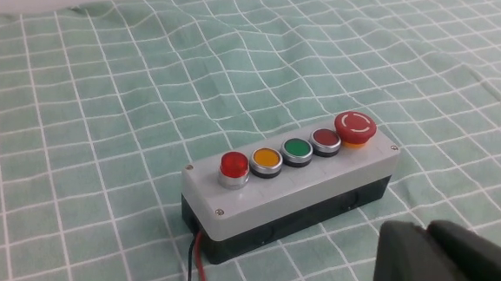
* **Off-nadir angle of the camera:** 48 deg
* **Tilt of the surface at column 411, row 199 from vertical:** 90 deg
